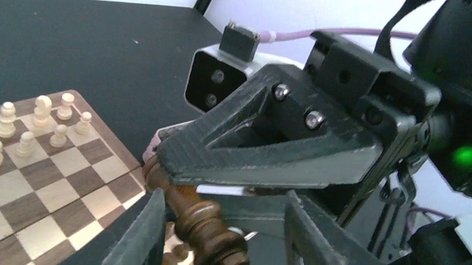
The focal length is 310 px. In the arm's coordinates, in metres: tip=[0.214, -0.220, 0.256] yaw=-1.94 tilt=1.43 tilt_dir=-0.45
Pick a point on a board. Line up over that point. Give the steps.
Board: at (41, 204)
Where the gripper would land: (215, 223)
Error right in the picture ≈ -0.079 m
Error up in the picture ≈ 0.118 m
Picture right, in the arm's axes = (cos(yaw), sin(yaw)) = (cos(-1.94), sin(-1.94)) = (-0.361, -0.933)
Picture up, in the arm's axes = (-sin(yaw), cos(yaw)) = (0.933, -0.361)
Move = error right × picture right + error up × picture up = -0.079 × (-0.361, -0.933) + 0.118 × (0.933, -0.361) = (0.139, 0.031) m
Target = tip + move = (0.214, -0.220) + (0.139, 0.031) = (0.353, -0.189) m
Distance to move = √(0.139² + 0.031²) = 0.142 m
Lined up before the move (within 0.02 m)? 0.142 ≥ 0.02, so no
